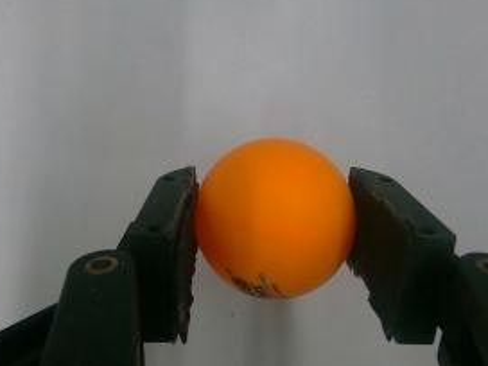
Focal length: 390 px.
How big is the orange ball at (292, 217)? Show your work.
True span ≈ 3.4 cm
Endpoints: (196, 217), (354, 217)
Span in pixels = 354 - 196 = 158 px
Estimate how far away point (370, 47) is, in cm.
16.7
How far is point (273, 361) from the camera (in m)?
0.153
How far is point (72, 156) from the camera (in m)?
0.171
